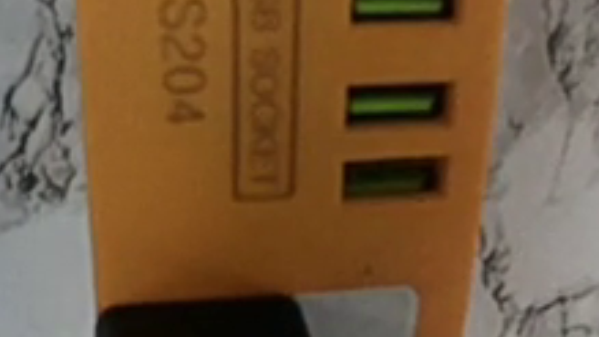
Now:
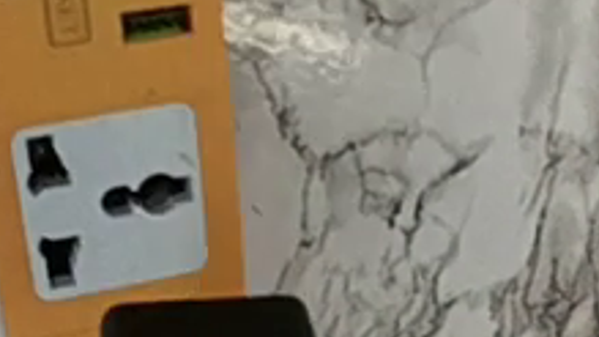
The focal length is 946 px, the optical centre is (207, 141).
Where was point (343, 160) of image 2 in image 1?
[547, 314]
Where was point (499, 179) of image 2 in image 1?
out of view
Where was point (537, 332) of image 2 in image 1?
out of view
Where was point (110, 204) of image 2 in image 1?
out of view
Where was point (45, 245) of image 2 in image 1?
out of view
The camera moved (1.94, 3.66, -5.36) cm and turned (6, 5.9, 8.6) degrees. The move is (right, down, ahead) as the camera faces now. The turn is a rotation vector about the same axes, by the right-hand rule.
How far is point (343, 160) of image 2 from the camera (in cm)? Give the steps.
Match in image 1: (547, 314)
Lens distortion: too large to triangulate
Estimated depth: about 22.1 cm
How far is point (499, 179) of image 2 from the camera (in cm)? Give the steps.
Match in image 1: out of view, so can't triangulate
Estimated depth: about 23.7 cm
